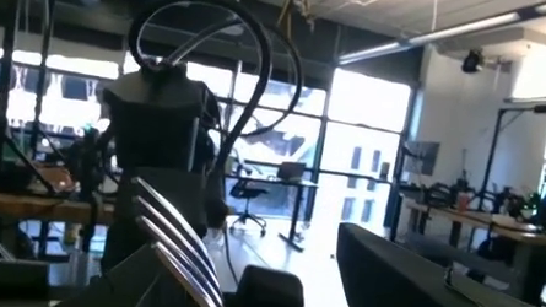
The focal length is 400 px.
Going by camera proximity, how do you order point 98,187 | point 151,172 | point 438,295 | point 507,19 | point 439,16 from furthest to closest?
point 439,16
point 507,19
point 98,187
point 151,172
point 438,295

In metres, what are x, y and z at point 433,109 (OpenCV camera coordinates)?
(1.906, -0.513, 5.004)

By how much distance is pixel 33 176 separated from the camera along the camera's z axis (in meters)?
1.60

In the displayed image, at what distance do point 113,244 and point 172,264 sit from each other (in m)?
0.18

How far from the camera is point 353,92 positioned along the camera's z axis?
5042mm

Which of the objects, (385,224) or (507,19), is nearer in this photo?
(507,19)

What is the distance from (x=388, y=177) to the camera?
512.6 cm

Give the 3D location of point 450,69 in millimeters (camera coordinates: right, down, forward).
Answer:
(2108, -995, 5037)

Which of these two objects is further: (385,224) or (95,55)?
(385,224)

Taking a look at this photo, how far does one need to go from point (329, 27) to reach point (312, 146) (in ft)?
4.67

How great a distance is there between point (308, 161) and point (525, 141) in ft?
7.25

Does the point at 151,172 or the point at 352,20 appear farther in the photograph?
the point at 352,20

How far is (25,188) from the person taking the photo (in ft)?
5.08

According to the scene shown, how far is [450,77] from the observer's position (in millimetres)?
5028

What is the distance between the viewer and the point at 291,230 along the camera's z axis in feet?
15.87

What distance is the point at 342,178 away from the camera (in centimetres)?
505.0

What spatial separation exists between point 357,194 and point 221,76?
2.20 meters

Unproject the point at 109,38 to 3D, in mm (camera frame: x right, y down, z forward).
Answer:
(-1652, -1161, 3964)

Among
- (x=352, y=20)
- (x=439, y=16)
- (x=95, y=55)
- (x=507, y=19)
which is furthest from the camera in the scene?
(x=352, y=20)

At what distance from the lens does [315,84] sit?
4942mm

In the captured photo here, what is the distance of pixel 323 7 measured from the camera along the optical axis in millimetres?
4601

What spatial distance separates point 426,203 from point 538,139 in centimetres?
127.9

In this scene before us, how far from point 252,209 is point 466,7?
3076 millimetres
